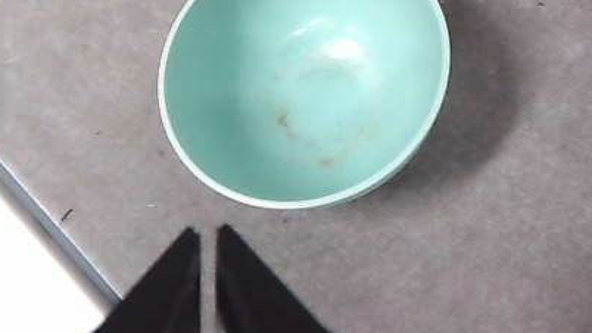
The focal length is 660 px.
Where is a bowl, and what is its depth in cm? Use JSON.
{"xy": [302, 83], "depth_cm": 32.1}
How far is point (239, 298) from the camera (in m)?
0.093
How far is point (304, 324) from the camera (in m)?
0.086
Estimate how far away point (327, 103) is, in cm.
31.4
